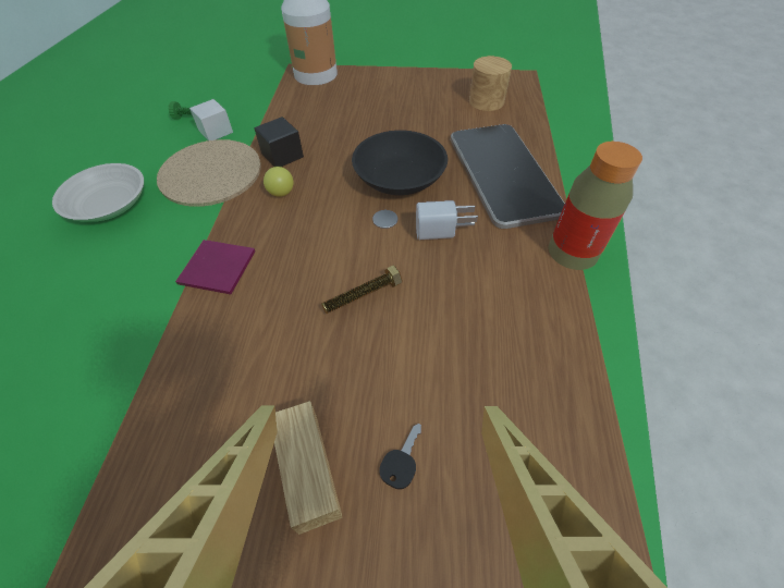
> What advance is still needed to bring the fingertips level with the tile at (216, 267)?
0.247 metres or so.
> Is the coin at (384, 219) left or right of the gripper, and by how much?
Just about 0.003 metres right.
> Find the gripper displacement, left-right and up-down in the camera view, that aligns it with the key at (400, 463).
About 0.011 metres right and 0.112 metres down.
